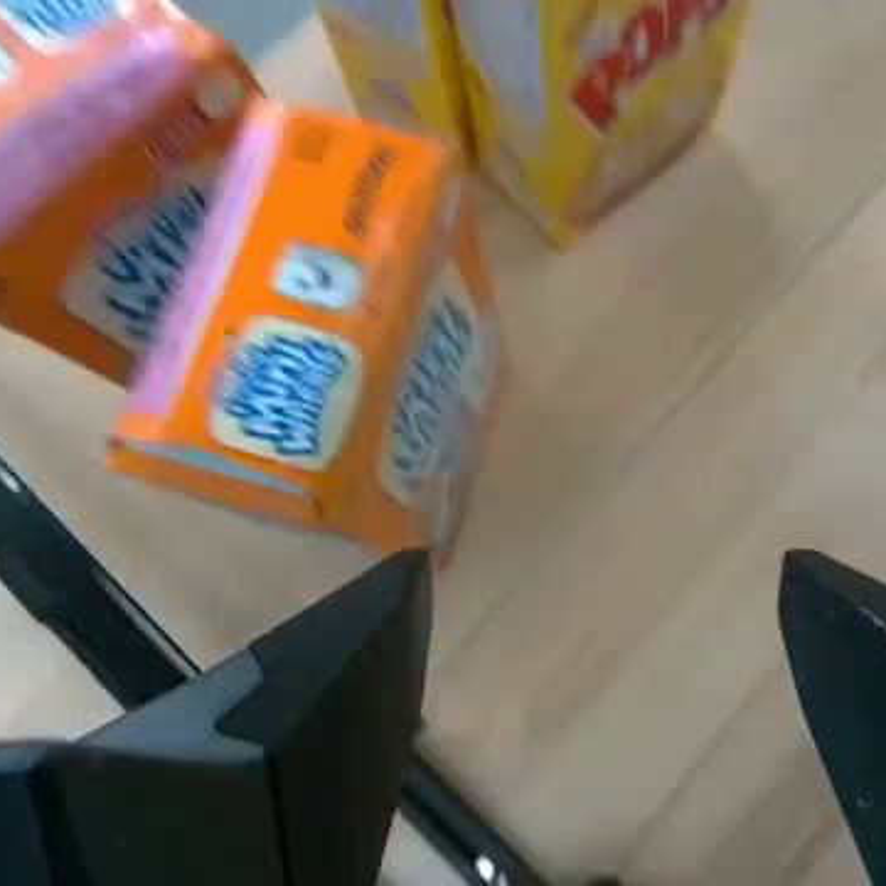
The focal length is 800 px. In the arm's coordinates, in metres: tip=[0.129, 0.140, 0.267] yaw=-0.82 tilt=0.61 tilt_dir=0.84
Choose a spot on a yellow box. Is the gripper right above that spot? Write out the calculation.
Yellow box: pixel (395, 40)
Going straight down, the gripper lands at: (604, 640)
Error right in the picture ≈ -0.054 m
Error up in the picture ≈ 0.152 m
Picture right, in the arm's axes = (cos(yaw), sin(yaw)) = (cos(-0.82), sin(-0.82)) = (0.682, -0.731)
Picture up, in the arm's axes = (-sin(yaw), cos(yaw)) = (0.731, 0.682)
Move = error right × picture right + error up × picture up = -0.054 × (0.682, -0.731) + 0.152 × (0.731, 0.682) = (0.074, 0.143) m
New position = tip + move = (0.129, 0.140) + (0.074, 0.143) = (0.203, 0.283) m
Distance to move = √(0.074² + 0.143²) = 0.161 m
Lined up (within 0.02 m)? 0.161 ≥ 0.02, so no
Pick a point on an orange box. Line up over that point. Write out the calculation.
Orange box: pixel (311, 390)
Going straight down, the gripper lands at: (604, 640)
Error right in the picture ≈ -0.048 m
Error up in the picture ≈ 0.034 m
Picture right, in the arm's axes = (cos(yaw), sin(yaw)) = (cos(-0.82), sin(-0.82)) = (0.682, -0.731)
Picture up, in the arm's axes = (-sin(yaw), cos(yaw)) = (0.731, 0.682)
Move = error right × picture right + error up × picture up = -0.048 × (0.682, -0.731) + 0.034 × (0.731, 0.682) = (-0.008, 0.058) m
New position = tip + move = (0.129, 0.140) + (-0.008, 0.058) = (0.121, 0.198) m
Distance to move = √((-0.008)² + 0.058²) = 0.059 m
Already lined up (within 0.02 m)? 0.059 ≥ 0.02, so no
